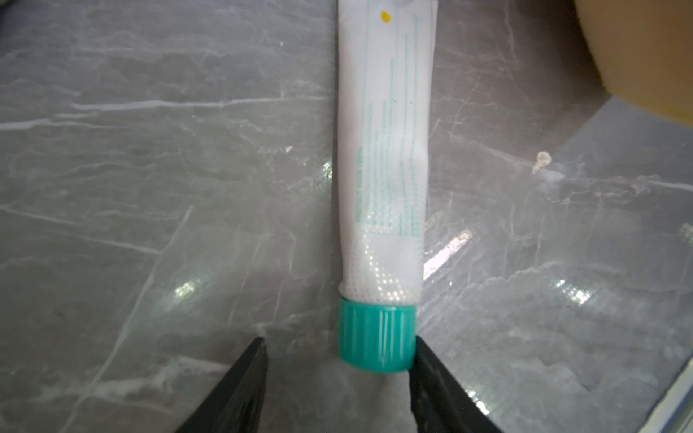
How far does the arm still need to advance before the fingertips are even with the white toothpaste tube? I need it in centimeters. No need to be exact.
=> 6
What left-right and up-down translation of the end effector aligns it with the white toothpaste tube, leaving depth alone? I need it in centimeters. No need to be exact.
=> right by 2, up by 10
